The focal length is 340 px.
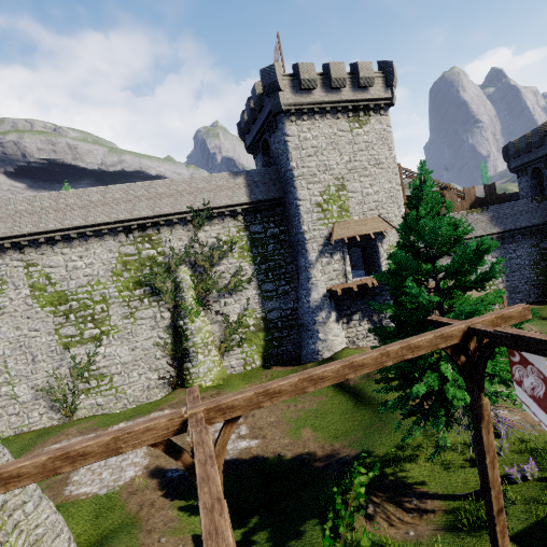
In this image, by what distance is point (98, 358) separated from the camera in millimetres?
26041

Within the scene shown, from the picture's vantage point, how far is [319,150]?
89.2 feet

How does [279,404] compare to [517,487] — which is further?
[279,404]

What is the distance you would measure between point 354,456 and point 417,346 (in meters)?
10.2

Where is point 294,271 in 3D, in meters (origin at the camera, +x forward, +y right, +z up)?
(29.97, 1.88, 0.15)

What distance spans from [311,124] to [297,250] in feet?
32.7

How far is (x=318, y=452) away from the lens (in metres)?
16.6

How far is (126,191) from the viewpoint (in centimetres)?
2587

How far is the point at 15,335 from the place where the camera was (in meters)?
24.7

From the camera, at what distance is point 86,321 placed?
2579 cm

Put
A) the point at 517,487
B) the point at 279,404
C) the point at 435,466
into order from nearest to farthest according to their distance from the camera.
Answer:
the point at 517,487 < the point at 435,466 < the point at 279,404

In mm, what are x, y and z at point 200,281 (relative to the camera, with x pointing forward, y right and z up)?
(27881, -5752, -636)

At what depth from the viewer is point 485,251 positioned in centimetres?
979

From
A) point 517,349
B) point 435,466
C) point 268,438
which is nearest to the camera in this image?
point 517,349

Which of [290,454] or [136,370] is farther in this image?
[136,370]

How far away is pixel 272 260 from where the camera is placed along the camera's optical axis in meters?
29.4

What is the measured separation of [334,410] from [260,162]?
23.8 m

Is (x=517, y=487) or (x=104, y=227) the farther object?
(x=104, y=227)

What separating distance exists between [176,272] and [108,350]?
7477mm

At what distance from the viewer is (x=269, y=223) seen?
29299 mm

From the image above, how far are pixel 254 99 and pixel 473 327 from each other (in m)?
26.7

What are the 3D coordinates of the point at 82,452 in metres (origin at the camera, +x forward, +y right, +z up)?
(5.52, -2.96, -2.79)

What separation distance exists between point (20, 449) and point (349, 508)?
1014 inches
